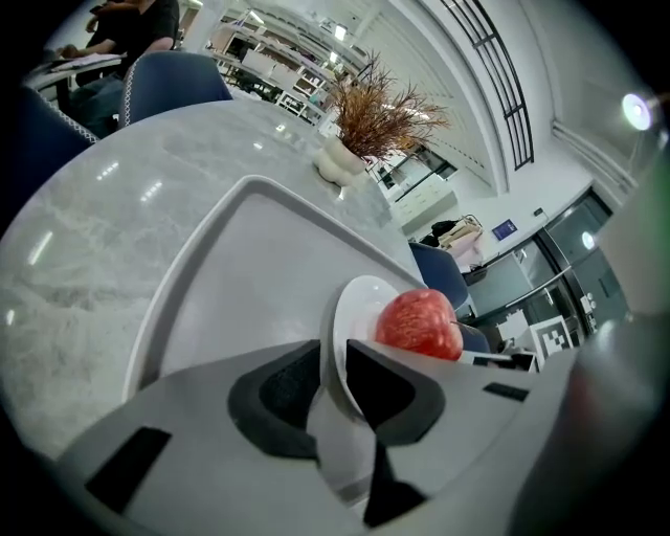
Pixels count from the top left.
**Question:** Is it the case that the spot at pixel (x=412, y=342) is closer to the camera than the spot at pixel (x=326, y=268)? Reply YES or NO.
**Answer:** YES

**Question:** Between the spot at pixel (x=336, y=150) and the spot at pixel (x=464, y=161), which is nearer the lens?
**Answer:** The spot at pixel (x=336, y=150) is the nearer one.

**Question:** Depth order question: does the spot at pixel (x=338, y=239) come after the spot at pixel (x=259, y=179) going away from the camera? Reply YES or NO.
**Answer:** YES

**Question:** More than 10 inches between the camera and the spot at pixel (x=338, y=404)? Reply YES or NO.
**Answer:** NO

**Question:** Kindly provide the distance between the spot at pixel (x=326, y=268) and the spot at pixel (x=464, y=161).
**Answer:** It comes to 189.8 inches.

